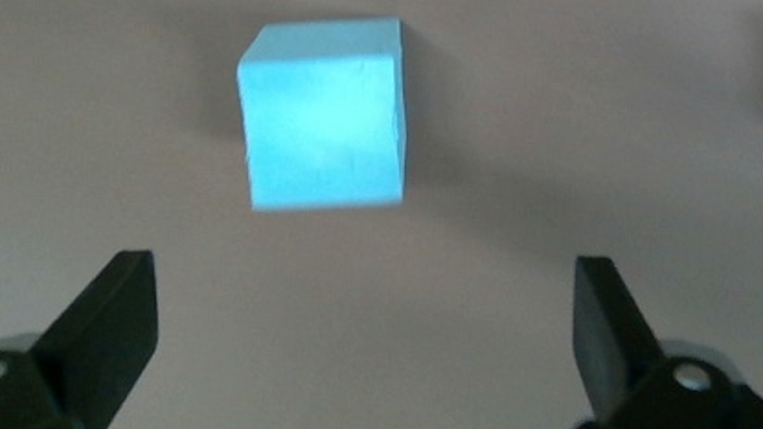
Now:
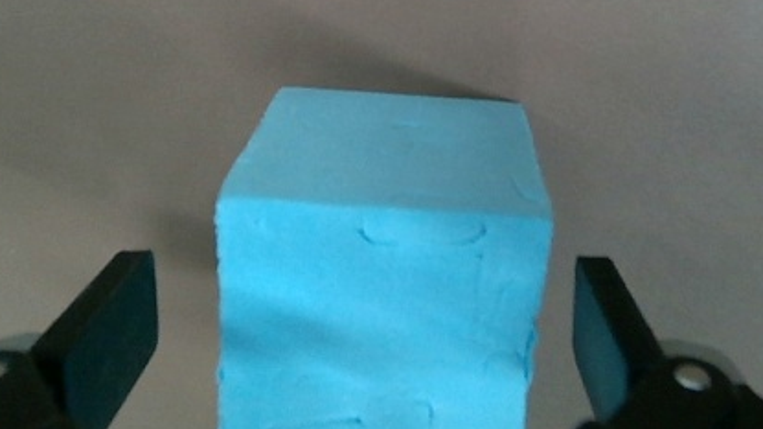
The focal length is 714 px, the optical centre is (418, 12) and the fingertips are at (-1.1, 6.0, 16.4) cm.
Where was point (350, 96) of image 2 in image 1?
[302, 24]
